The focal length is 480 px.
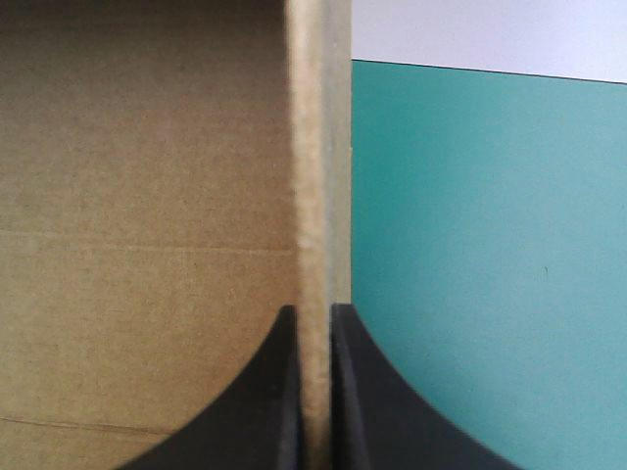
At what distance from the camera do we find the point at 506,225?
1.478ft

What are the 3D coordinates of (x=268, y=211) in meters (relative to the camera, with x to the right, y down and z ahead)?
(-0.015, 0.000, 0.170)

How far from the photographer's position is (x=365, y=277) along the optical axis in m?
0.476

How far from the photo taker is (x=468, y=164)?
0.491 m

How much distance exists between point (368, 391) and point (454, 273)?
387 millimetres

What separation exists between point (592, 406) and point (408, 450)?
38.3cm

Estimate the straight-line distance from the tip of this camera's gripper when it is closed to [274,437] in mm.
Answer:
57

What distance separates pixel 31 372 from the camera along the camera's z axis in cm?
18.8

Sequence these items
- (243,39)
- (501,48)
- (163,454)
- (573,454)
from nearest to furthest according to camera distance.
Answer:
(163,454), (243,39), (573,454), (501,48)

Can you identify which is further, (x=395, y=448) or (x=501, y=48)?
(x=501, y=48)

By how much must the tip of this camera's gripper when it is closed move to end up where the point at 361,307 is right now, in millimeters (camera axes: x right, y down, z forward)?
(46, 60, 341)

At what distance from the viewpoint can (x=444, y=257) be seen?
0.458 metres

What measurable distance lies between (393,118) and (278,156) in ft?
1.323

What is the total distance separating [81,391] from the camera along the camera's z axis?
0.187 metres

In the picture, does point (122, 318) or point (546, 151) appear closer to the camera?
point (122, 318)

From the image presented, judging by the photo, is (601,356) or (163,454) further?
(601,356)

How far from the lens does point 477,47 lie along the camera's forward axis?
537mm

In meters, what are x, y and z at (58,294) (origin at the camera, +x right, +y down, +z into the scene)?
(-0.095, 0.031, 0.182)

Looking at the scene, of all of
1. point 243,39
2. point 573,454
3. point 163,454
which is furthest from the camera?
point 573,454

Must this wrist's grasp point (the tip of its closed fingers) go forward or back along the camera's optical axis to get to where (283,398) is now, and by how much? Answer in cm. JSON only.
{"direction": "back", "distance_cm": 4.4}

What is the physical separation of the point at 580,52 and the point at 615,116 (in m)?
0.081

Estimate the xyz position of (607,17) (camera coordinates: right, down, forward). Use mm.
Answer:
(303, -200, 500)

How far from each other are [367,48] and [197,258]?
1.545 feet

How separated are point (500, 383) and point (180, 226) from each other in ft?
1.075

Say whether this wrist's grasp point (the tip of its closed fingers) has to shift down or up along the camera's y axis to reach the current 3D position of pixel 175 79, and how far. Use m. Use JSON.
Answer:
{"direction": "up", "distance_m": 0.078}

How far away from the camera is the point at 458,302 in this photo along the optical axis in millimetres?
436

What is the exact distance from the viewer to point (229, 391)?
0.263ft
